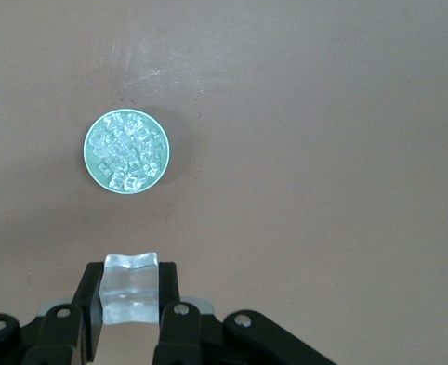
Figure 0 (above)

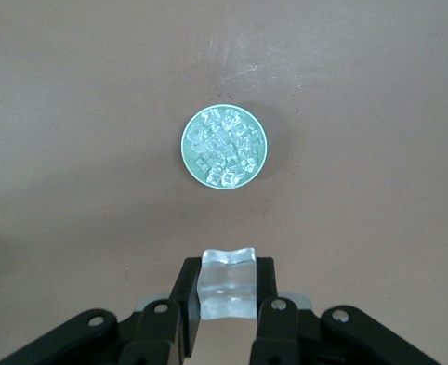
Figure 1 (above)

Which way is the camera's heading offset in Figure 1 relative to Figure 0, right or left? left
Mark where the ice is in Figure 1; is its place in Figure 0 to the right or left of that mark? left
